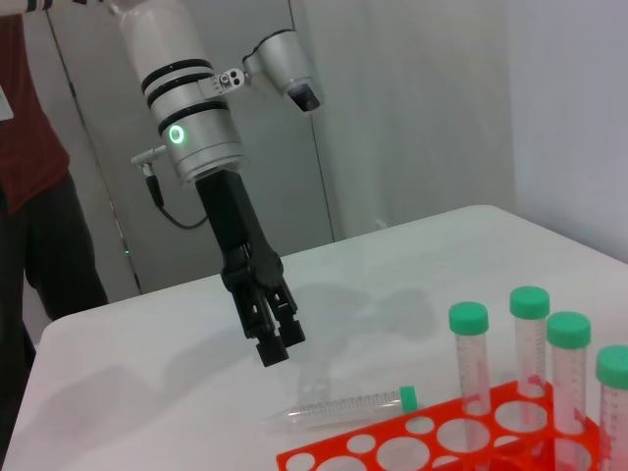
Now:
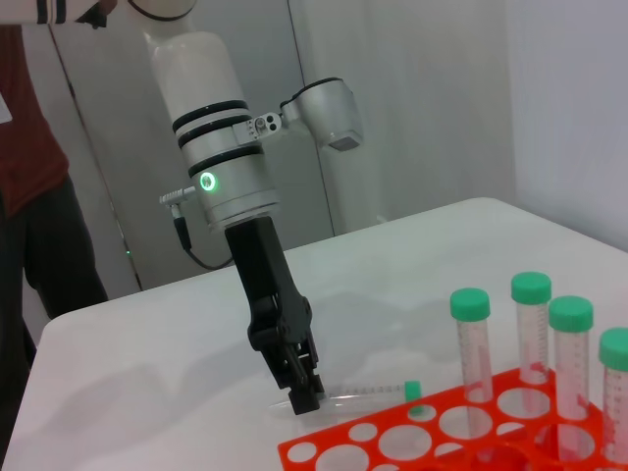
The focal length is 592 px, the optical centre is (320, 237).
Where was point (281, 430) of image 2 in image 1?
[277, 442]
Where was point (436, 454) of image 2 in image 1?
[433, 466]
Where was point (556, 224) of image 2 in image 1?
[555, 233]
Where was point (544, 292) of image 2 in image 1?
[542, 307]
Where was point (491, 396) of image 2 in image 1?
[488, 409]
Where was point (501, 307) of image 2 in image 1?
[500, 320]
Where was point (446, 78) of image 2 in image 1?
[448, 86]
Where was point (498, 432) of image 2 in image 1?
[496, 445]
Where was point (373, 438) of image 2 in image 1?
[371, 449]
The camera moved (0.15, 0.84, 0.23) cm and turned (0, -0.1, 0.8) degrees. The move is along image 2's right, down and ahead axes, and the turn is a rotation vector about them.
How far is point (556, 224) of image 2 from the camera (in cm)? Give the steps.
Match in image 1: (555, 233)
Lens distortion: small
With the camera's turn undone = (555, 233) rotated by (0, 0.1, -0.8) degrees = (556, 230)
Shift in y = 230 - 224 = 6 px, too small to triangulate
Depth ≈ 77.2 cm
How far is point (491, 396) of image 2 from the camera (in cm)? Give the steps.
Match in image 1: (488, 409)
Lens distortion: small
With the camera's turn undone = (488, 409) rotated by (0, 0.1, -0.8) degrees = (492, 407)
Shift in y = 407 - 396 = 11 px
Pixels from centre = 407 - 237 = 170 px
Depth = (focal length * move down - pixels from centre * move ahead) / shift = (592 * 0.84 - 170 * 0.23) / 11 = (497.28 - 39.1) / 11 = 458.18 / 11 = 41.7 cm
